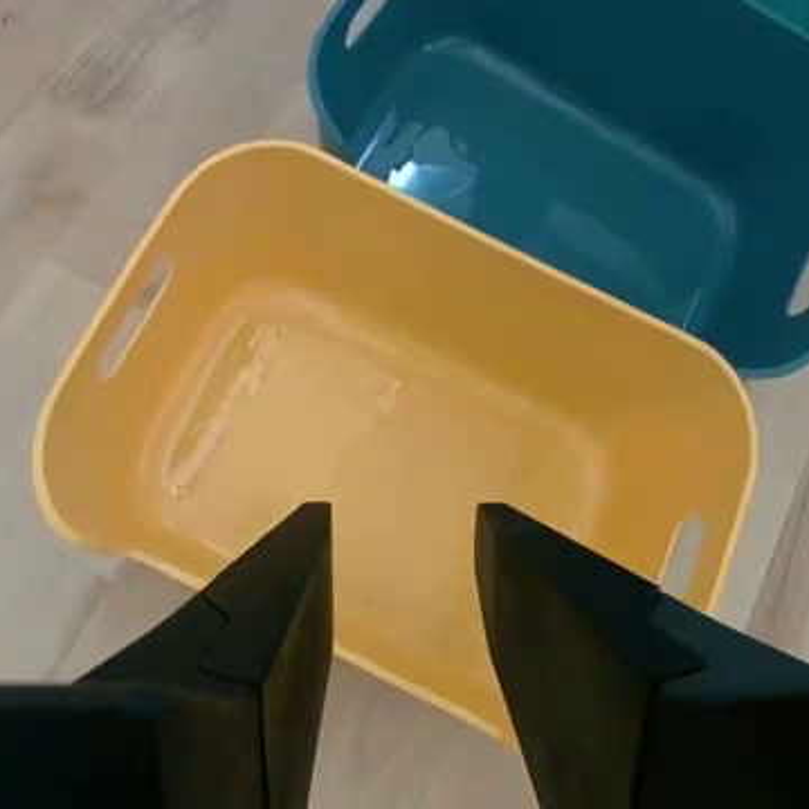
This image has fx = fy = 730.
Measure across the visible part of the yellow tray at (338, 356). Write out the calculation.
Actual size: about 20.7 cm
Edges: (107, 302), (711, 602)
Size in pixels = sqrt((711 - 107)^2 + (602 - 302)^2) = 674 px
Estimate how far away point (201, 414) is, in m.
0.292
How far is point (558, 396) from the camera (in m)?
0.297
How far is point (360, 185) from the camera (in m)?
0.235
